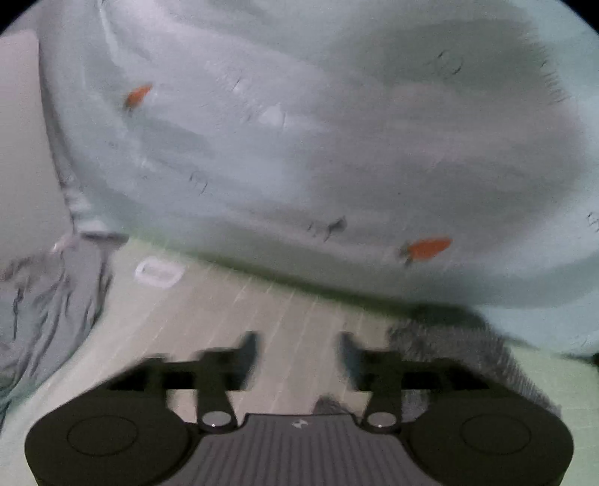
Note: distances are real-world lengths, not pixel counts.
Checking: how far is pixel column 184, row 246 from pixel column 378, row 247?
approximately 30.5 centimetres
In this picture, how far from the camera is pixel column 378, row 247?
approximately 34.9 centimetres
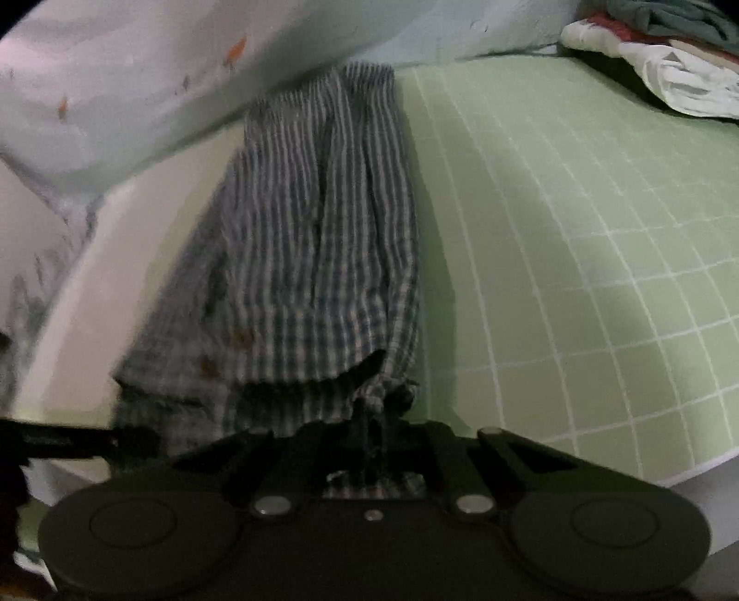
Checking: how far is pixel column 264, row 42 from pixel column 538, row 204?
approximately 52.8 centimetres
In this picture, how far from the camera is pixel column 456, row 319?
approximately 20.3 centimetres
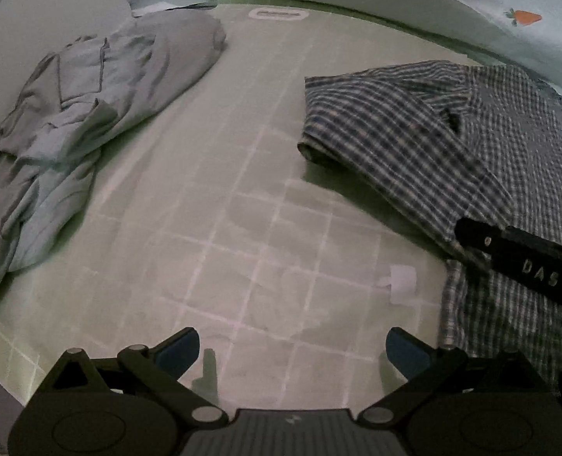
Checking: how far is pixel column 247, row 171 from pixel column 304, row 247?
approximately 8.0 centimetres
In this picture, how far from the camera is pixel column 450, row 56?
approximately 36.1 centimetres
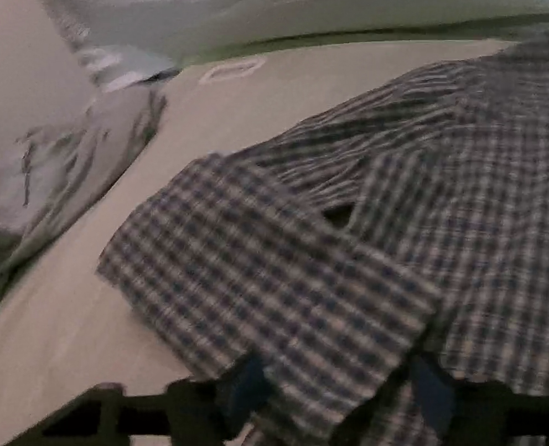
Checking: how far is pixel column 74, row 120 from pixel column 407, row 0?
approximately 49.6 centimetres
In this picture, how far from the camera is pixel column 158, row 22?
approximately 56.1 centimetres
